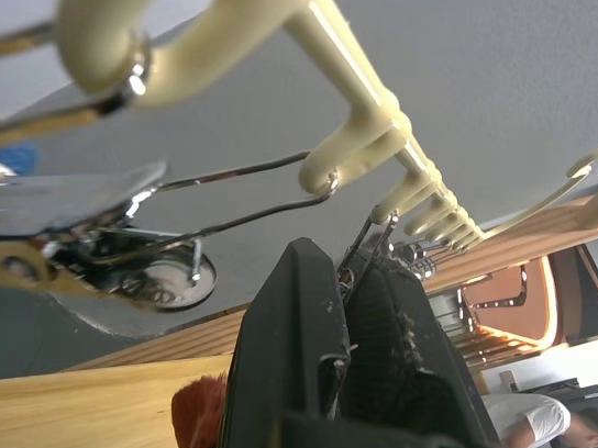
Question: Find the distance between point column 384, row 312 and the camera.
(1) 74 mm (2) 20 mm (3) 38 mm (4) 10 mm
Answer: 1

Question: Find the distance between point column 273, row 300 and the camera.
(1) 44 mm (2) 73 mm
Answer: 2

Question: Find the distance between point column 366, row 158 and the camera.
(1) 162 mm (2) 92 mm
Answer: 2

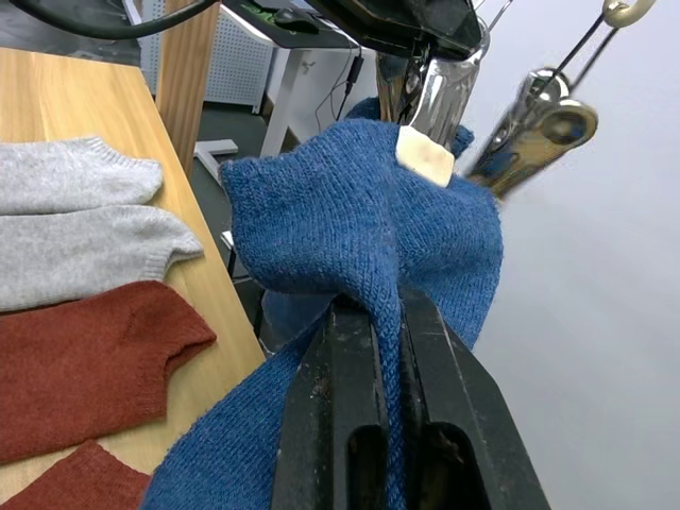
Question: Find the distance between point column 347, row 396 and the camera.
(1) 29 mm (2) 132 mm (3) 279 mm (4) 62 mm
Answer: 4

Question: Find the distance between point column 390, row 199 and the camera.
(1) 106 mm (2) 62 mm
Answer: 1

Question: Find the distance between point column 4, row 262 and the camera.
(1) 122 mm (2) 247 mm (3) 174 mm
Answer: 2

